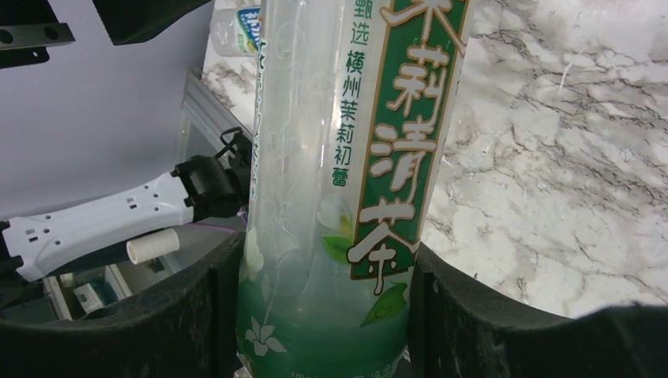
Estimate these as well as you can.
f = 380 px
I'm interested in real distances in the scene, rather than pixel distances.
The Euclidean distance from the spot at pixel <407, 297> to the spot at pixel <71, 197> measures 84.9 centimeters.
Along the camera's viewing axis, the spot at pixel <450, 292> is 8.3 centimeters out.
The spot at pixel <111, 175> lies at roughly 78.2 centimeters from the camera.
